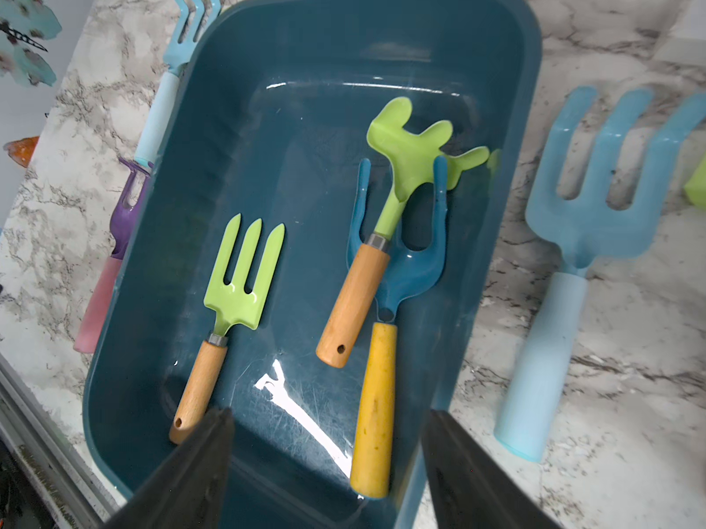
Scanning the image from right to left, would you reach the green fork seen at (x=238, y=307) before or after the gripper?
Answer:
after
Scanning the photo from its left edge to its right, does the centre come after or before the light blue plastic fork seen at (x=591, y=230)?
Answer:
before
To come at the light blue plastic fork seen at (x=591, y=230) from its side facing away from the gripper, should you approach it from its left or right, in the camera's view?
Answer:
right
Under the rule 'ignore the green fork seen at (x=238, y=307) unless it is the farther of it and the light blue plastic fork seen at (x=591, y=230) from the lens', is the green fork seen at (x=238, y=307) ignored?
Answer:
no
